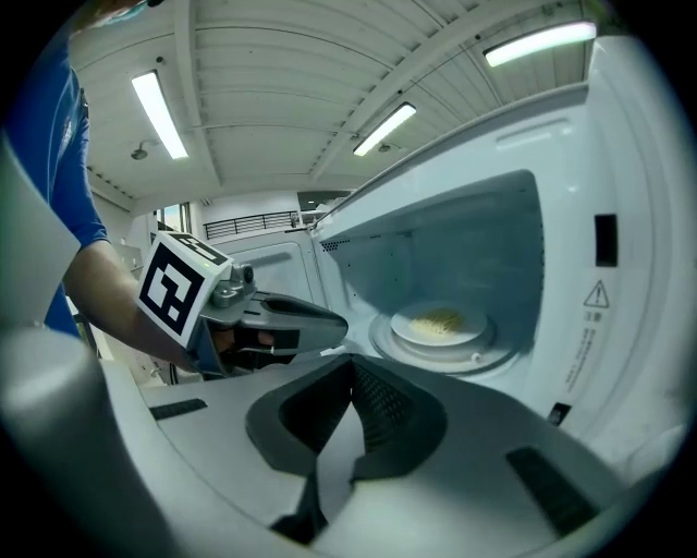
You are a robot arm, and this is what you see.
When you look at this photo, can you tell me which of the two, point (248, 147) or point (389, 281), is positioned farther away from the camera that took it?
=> point (248, 147)
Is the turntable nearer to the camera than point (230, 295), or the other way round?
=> point (230, 295)
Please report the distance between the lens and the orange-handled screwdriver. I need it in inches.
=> I don't see an orange-handled screwdriver.
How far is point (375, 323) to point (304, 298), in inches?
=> 5.6 in
